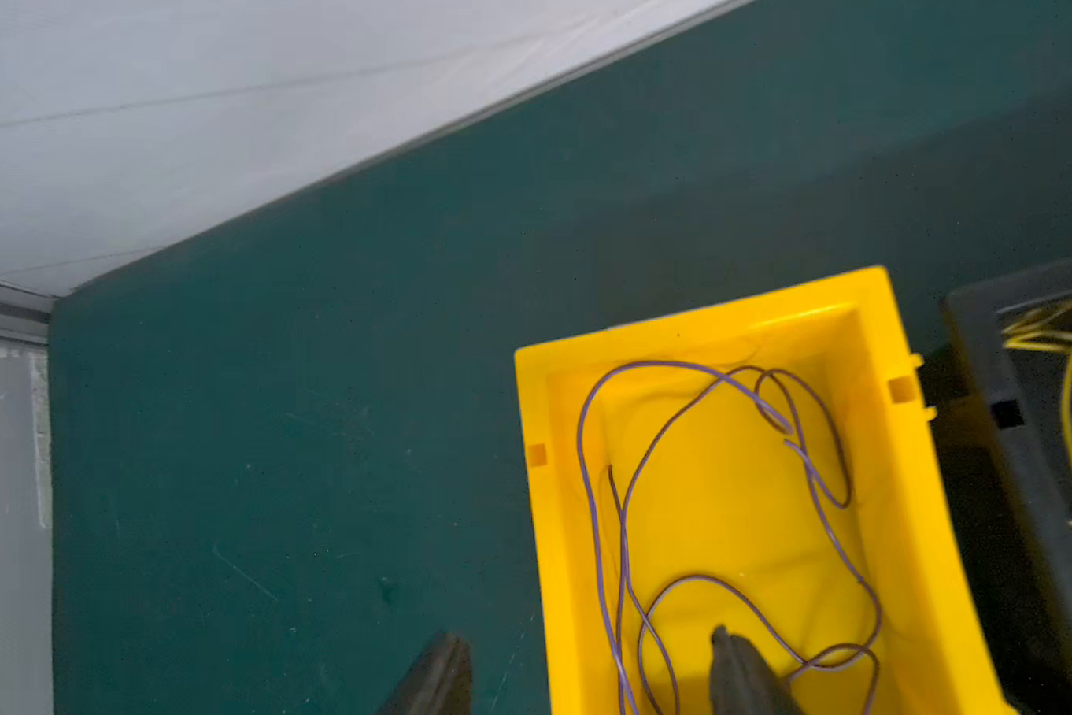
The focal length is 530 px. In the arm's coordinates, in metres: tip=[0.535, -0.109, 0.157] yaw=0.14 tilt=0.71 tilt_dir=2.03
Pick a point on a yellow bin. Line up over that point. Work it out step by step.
Yellow bin: pixel (721, 510)
Going straight down, the gripper lands at: (675, 558)
Error right in the picture ~ 0.020 m
Error up in the picture ~ 0.018 m
Picture right, in the arm's axes = (cos(yaw), sin(yaw)) = (cos(0.14), sin(0.14)) = (0.990, 0.140)
Picture up, in the arm's axes = (-sin(yaw), cos(yaw)) = (-0.140, 0.990)
Move = error right * picture right + error up * picture up = 0.020 * (0.990, 0.140) + 0.018 * (-0.140, 0.990) = (0.017, 0.021) m
Goal = tip + move = (0.535, -0.109) + (0.017, 0.021) = (0.552, -0.088) m
Distance to move = sqrt(0.017**2 + 0.021**2) = 0.027 m
Lined up before the move (within 0.02 m)? 0.027 >= 0.02, so no
